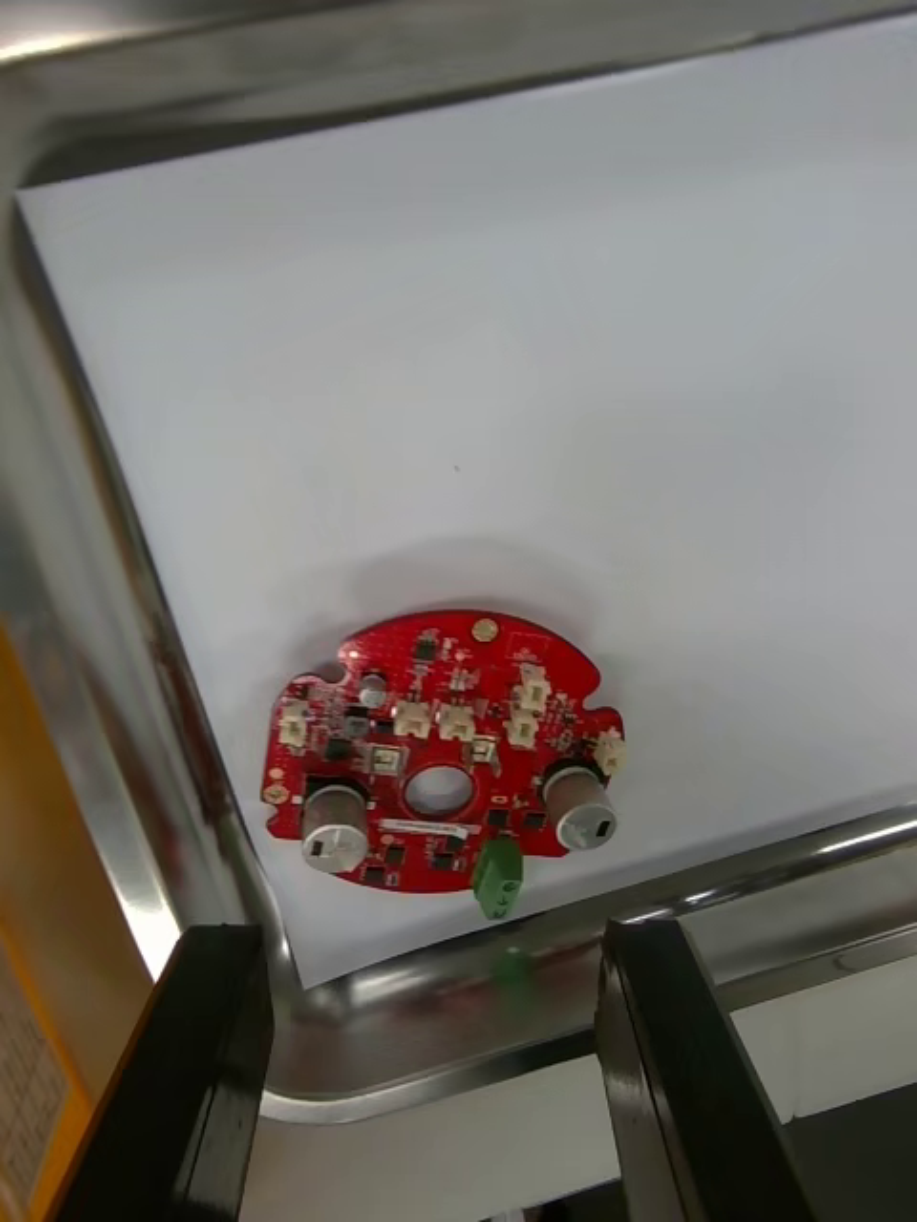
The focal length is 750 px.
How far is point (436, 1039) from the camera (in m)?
0.20
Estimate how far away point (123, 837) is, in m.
0.17
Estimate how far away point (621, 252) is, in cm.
17.1
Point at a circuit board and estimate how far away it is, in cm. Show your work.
Location: (507, 707)
Edges: (269, 739), (618, 764)
Span in pixels = sqrt((618 - 269)**2 + (764 - 739)**2) = 350 px
True span ~ 8.9 cm
Depth = focal length * true span / span in pixels = 750 * 8.9 / 350 = 19.1 cm
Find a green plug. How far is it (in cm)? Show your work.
Location: (497, 875)
Edges: (488, 917), (507, 839)
Span in pixels = sqrt((507 - 488)**2 + (917 - 839)**2) = 80 px
True span ~ 2.1 cm
Depth = focal length * true span / span in pixels = 750 * 2.1 / 80 = 19.7 cm
